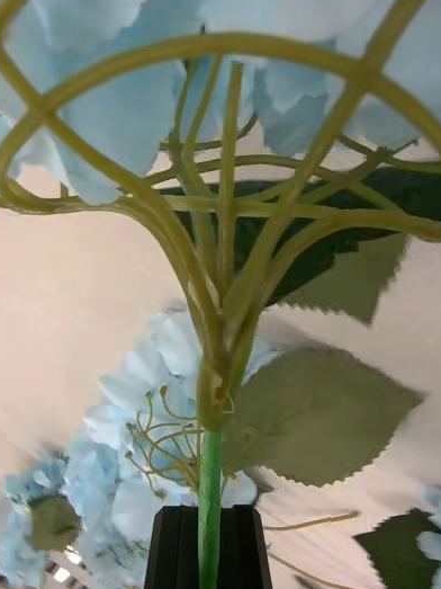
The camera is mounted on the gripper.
Q1. At what distance from the camera does point 20,489 appear?
A: 42.3 inches B: 23.7 inches
A1. B

Q2. Check whether the distance from the camera to point 66,534 is below 30 inches.
A: Yes B: No
A2. A

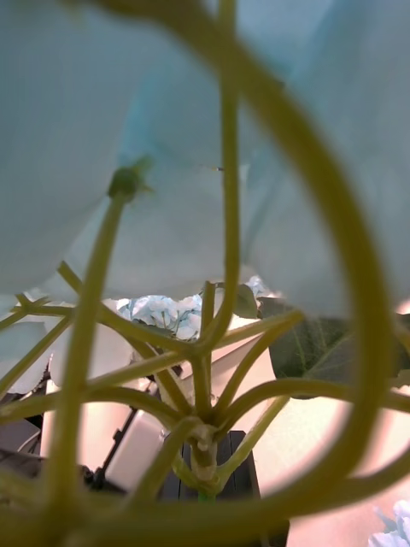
Q3. At what distance from the camera does point 284,447 appear?
A: 6.6 inches B: 16.8 inches C: 26.7 inches D: 10.6 inches
A3. B

Q4. Check whether the distance from the camera to point 317,441 is below 25 inches.
A: Yes B: No
A4. A

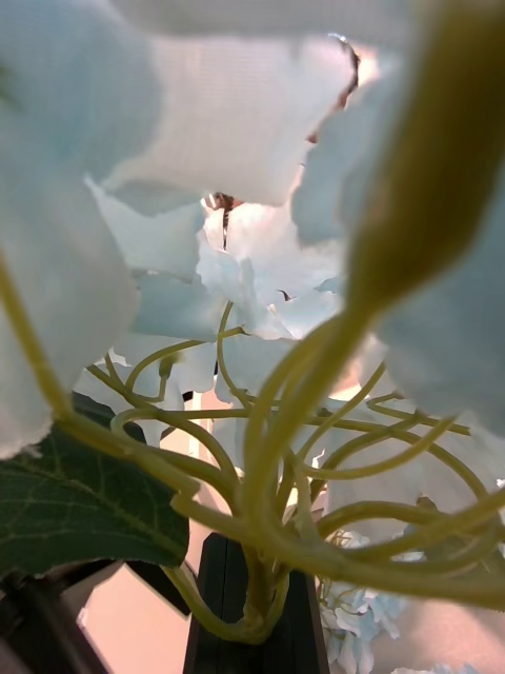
Q5. At what distance from the camera does point 455,642 appear?
A: 14.4 inches B: 8.5 inches
A5. A

Q6. Check whether the distance from the camera to point 355,658 is below 7 inches.
A: Yes B: No
A6. B

